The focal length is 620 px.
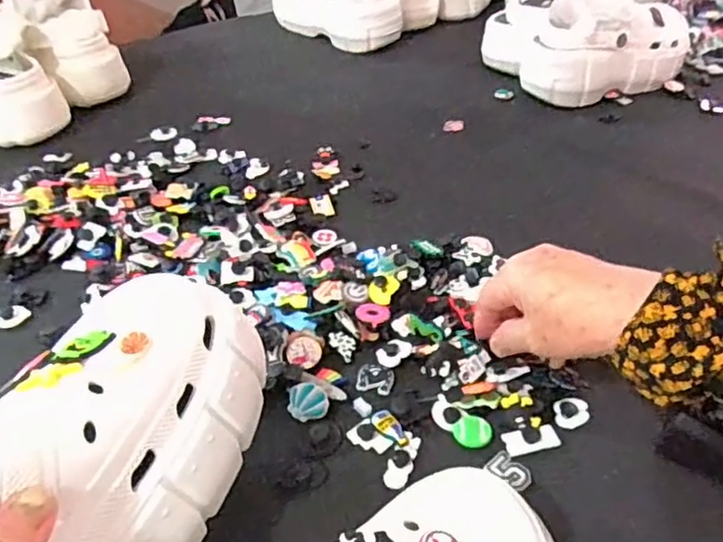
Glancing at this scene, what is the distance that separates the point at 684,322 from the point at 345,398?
0.21m

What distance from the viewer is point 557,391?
42.0 centimetres

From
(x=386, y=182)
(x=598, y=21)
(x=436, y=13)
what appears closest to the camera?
(x=386, y=182)

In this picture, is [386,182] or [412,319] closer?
[412,319]

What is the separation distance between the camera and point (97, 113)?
757 mm

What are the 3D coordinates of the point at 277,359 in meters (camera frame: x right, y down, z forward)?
(-0.060, 0.063, 0.443)

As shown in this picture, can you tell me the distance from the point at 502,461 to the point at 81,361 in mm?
250

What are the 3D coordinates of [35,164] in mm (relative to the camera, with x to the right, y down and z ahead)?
(-346, -113, 659)

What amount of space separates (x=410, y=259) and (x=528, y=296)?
0.17m

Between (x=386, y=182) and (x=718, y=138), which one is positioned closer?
(x=386, y=182)

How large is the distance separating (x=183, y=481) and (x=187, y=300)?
8.7cm

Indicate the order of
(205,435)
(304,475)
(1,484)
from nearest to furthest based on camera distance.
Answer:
(1,484) < (205,435) < (304,475)

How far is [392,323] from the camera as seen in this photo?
46.5 cm

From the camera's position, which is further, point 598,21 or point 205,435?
point 598,21

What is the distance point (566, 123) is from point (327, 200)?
333 mm

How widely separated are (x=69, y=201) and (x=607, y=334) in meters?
0.49

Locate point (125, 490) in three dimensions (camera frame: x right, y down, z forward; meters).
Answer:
(-0.100, 0.093, 0.264)

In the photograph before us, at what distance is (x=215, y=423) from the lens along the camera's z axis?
299mm

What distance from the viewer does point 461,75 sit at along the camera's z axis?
839 millimetres

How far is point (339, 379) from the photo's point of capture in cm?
43.1

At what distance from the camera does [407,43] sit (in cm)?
96.4

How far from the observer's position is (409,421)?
1.335ft

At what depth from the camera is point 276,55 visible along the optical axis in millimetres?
911
